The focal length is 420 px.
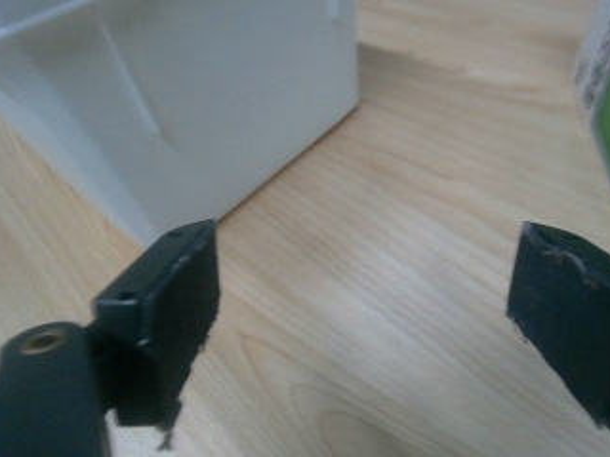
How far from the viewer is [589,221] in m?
0.182

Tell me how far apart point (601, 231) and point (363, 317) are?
114mm

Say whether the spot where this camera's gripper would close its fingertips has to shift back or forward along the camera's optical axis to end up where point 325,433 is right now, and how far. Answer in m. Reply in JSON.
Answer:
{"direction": "forward", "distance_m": 0.033}

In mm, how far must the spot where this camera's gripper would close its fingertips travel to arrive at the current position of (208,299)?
41

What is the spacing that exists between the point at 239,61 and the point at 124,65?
0.050 m

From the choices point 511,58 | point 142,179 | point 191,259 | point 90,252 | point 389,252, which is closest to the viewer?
point 191,259

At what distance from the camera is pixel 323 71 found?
0.217 meters

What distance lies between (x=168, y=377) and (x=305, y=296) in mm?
112

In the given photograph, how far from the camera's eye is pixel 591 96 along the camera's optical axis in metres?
0.212

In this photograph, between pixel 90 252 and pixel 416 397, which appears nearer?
pixel 416 397

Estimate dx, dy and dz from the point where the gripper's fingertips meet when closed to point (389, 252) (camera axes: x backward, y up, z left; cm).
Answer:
(-7.8, -0.5, -2.5)

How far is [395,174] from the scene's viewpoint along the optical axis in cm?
22.1

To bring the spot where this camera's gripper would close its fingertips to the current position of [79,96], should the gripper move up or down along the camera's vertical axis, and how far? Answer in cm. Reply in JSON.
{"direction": "up", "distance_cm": 4.9}

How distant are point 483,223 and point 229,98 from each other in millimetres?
129

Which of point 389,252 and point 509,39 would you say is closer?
point 389,252

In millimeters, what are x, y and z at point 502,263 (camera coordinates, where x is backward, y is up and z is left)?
(-176, -15, -86)

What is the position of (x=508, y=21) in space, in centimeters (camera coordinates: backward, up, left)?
(-30.4, 15.6, -15.3)

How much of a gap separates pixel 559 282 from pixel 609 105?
0.166 meters

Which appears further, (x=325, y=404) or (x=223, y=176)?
(x=223, y=176)

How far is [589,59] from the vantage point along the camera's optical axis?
0.708 ft

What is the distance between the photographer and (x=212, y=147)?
0.615 ft

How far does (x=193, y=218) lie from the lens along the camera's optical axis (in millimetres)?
201

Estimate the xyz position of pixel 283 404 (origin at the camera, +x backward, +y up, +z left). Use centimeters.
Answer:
(-15.4, -6.5, 0.8)

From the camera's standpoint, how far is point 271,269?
19.5cm

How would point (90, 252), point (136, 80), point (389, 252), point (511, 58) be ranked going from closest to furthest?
point (136, 80) < point (389, 252) < point (90, 252) < point (511, 58)

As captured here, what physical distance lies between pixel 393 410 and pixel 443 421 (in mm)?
17

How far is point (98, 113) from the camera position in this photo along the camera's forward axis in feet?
0.471
